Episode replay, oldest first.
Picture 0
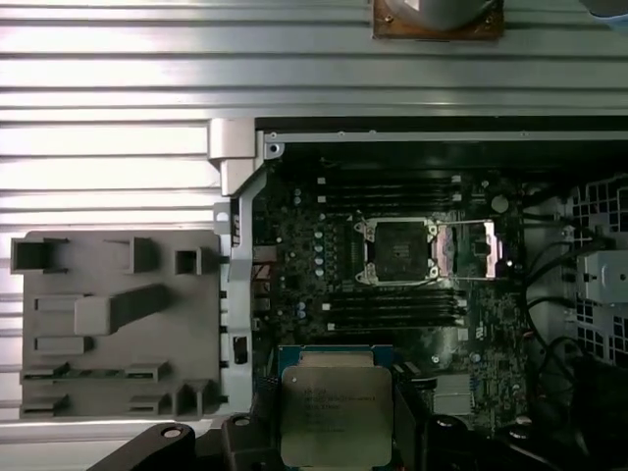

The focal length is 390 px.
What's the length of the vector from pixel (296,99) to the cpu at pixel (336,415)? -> 38.7 centimetres.
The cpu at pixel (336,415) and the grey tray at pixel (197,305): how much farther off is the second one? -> 29.2 centimetres.
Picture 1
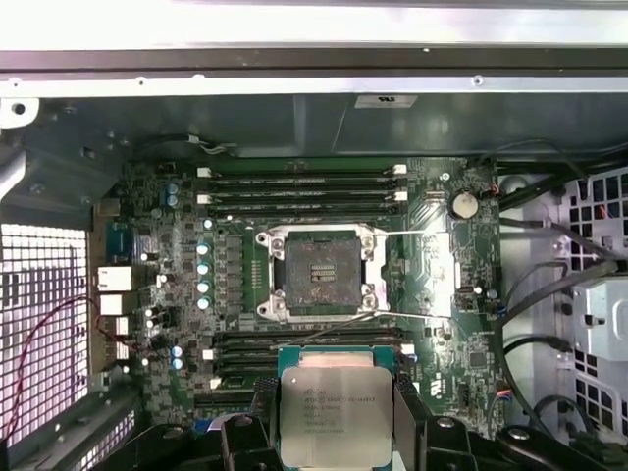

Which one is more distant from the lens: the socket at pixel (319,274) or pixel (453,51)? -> The socket at pixel (319,274).
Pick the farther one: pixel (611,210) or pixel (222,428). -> Pixel (611,210).
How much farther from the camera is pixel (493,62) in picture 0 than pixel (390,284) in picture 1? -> 15.9 centimetres.
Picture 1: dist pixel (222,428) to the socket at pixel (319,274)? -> 19.9 centimetres.
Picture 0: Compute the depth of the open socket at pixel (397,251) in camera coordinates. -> 43.2 centimetres.
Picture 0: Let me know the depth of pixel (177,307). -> 43.8 centimetres.
